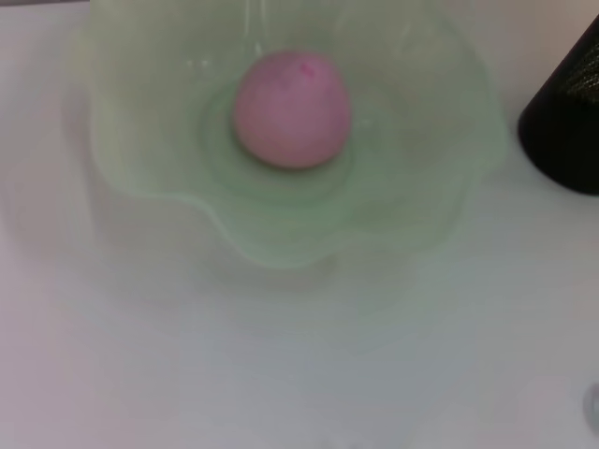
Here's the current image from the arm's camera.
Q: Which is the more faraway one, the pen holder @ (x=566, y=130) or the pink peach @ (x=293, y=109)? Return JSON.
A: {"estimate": "pen holder"}
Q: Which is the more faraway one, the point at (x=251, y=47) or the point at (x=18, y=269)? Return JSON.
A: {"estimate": "point at (x=251, y=47)"}
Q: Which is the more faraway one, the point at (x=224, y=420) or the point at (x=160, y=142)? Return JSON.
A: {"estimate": "point at (x=160, y=142)"}
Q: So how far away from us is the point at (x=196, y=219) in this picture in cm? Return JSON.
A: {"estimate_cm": 29.9}
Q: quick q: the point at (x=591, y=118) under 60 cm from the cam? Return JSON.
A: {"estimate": true}
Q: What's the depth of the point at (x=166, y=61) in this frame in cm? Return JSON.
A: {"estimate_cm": 33.3}
